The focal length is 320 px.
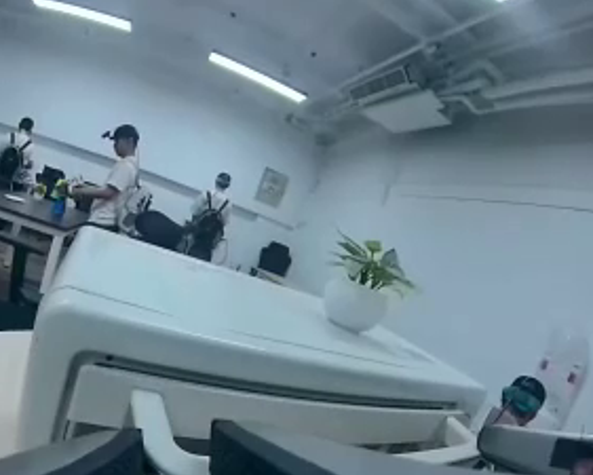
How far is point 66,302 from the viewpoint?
0.326ft

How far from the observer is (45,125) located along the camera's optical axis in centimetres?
327.9

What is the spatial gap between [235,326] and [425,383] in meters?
0.17

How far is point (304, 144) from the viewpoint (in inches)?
206.68

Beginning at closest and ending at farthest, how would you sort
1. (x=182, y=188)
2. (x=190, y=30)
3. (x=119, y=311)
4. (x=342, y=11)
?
(x=119, y=311)
(x=342, y=11)
(x=190, y=30)
(x=182, y=188)

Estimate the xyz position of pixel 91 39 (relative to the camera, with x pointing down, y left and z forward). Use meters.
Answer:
(-2.880, 2.524, 3.443)

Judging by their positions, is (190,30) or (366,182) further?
(366,182)

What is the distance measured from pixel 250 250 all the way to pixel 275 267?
1.559 feet

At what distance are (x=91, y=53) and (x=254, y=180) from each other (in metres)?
2.99

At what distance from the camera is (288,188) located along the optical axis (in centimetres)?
521.7

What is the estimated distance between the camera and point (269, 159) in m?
4.98

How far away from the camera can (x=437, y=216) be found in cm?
328.3

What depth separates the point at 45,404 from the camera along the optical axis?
9.5 cm

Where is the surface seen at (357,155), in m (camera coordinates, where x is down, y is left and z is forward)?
(-1.161, -0.893, 4.788)

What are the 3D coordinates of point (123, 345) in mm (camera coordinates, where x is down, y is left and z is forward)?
(45, 69, 112)

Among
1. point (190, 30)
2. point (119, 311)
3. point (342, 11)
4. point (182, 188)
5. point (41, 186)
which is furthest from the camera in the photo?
point (182, 188)

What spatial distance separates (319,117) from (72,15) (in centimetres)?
363.5

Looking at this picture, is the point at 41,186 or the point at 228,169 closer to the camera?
the point at 41,186

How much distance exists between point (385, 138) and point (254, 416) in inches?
181.93

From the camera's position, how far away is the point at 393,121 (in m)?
3.73

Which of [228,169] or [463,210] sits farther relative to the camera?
[228,169]

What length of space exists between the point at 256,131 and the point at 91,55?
2612 mm

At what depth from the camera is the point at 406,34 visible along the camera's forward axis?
2958 mm
